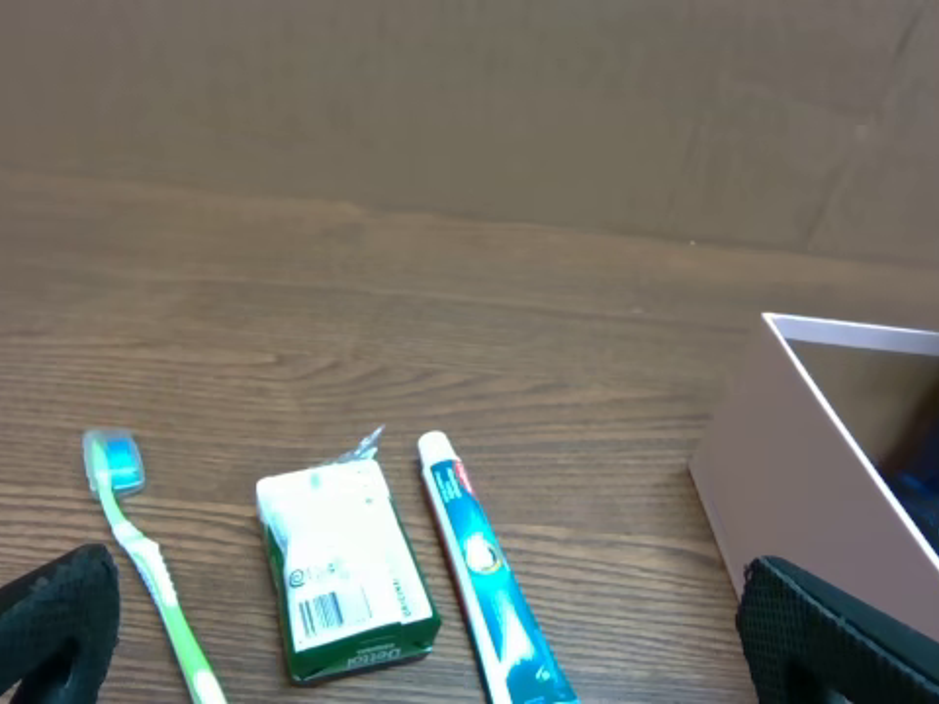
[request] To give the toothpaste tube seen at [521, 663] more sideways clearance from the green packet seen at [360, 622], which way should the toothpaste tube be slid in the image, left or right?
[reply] right
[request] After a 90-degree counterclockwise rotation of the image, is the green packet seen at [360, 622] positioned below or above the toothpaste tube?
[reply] below
